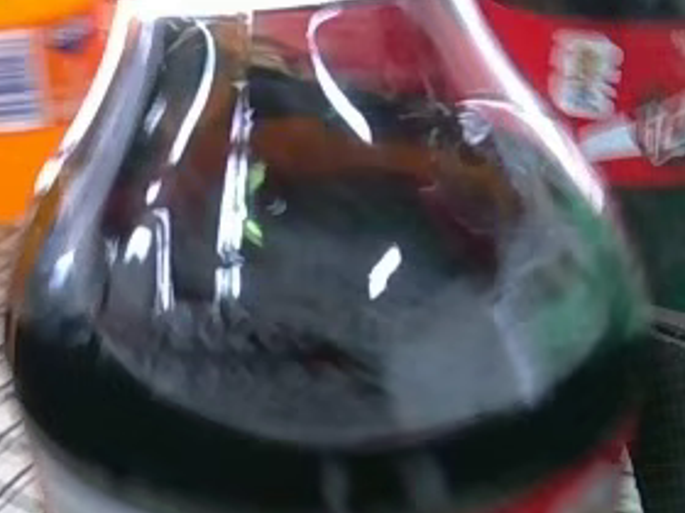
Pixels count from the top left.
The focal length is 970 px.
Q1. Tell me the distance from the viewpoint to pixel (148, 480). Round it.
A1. ~7 centimetres

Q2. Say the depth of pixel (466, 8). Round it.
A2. ~8 centimetres

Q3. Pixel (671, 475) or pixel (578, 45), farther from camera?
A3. Pixel (578, 45)

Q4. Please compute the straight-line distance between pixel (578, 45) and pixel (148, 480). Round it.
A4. ~14 centimetres

